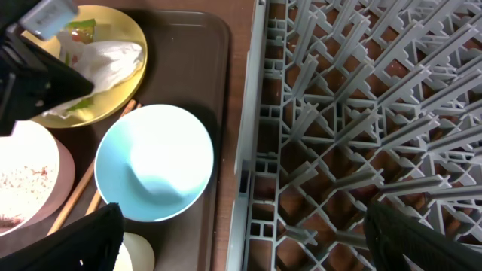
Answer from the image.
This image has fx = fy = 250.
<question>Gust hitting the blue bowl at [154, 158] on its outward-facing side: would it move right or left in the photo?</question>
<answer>right</answer>
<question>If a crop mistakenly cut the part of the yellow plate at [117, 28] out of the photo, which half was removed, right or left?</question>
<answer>left</answer>
